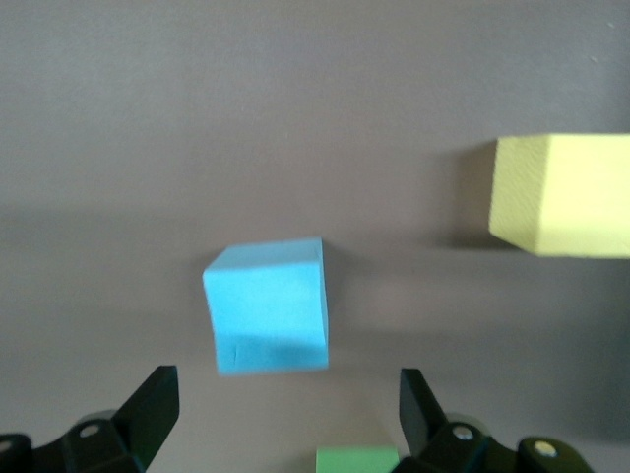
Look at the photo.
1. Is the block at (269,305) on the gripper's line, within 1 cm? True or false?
False
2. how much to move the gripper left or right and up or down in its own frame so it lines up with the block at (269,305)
Left by 1 cm, up by 2 cm
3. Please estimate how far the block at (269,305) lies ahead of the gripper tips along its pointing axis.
3 cm
